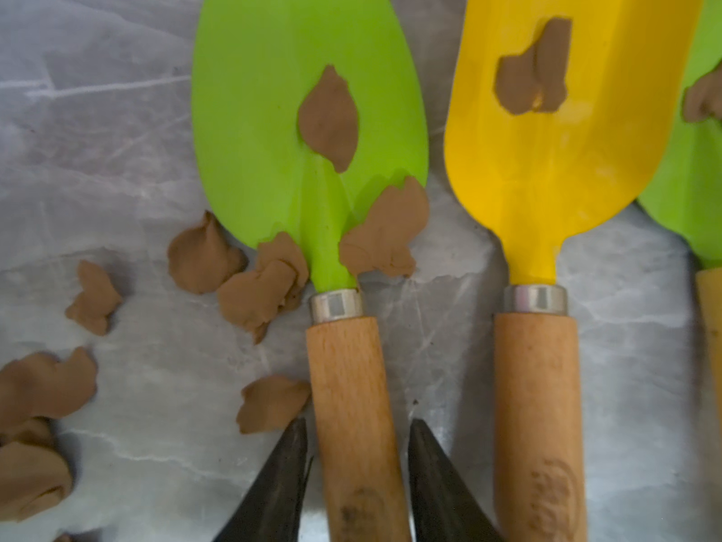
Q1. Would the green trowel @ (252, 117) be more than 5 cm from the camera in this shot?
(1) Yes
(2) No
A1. 1

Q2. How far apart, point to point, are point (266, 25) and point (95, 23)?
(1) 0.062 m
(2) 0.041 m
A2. 1

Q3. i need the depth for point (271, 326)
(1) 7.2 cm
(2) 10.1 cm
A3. 2

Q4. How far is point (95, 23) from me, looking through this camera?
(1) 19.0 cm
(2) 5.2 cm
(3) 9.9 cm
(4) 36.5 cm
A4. 3

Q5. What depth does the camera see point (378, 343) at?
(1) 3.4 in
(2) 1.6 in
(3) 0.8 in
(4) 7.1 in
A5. 1

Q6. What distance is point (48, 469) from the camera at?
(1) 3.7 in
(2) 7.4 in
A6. 1

